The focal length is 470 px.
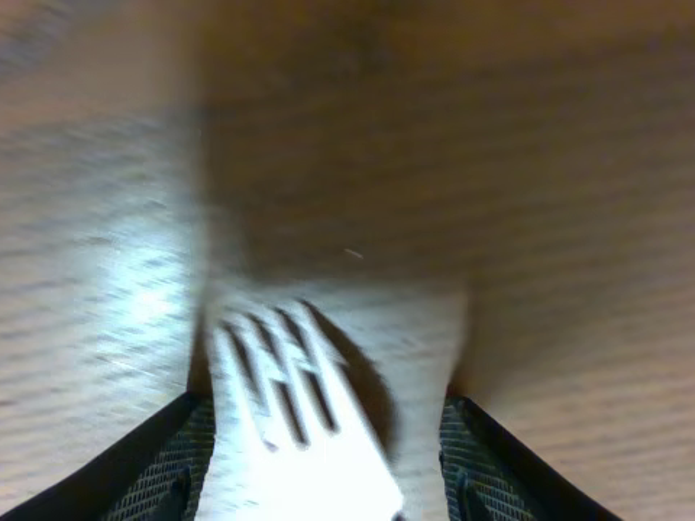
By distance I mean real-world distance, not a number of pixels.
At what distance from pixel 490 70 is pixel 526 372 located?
0.06 meters

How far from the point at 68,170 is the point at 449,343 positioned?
0.236ft

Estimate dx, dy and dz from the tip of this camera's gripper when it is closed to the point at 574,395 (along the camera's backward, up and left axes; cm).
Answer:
(-0.1, 0.7, -5.0)

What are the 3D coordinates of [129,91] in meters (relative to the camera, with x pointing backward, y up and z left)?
(-0.067, 0.025, 0.032)

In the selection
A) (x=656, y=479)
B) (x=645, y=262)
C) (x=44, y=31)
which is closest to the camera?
(x=44, y=31)

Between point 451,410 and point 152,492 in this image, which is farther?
point 451,410

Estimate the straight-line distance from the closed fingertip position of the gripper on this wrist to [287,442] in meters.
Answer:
0.008

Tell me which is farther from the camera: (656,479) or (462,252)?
(656,479)

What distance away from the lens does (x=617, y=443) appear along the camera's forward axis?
0.334 ft

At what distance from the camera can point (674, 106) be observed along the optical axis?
72 mm

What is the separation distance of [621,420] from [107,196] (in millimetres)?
108

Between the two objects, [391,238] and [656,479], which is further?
[656,479]

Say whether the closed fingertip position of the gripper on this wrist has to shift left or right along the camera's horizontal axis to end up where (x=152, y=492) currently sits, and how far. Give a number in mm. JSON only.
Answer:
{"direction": "left", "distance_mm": 25}

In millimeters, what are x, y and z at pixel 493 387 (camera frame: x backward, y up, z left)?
(-94, -25, -29)

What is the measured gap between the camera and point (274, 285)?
0.08 metres

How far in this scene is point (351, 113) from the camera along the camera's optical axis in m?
0.07

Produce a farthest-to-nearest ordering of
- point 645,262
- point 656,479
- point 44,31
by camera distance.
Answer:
1. point 656,479
2. point 645,262
3. point 44,31

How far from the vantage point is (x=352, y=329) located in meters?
0.09

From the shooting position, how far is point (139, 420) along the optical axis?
95 mm

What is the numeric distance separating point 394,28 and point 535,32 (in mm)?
20

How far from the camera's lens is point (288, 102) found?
6.9 cm

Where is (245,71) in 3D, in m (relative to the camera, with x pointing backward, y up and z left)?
(-0.067, 0.027, 0.015)

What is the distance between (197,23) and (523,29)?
0.04m

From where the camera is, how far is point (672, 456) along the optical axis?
10.4 cm

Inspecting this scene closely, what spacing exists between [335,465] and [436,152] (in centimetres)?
6.8

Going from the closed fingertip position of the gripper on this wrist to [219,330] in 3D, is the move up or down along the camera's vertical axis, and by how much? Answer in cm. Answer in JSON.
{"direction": "up", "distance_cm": 2.1}

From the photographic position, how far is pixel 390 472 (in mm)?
103
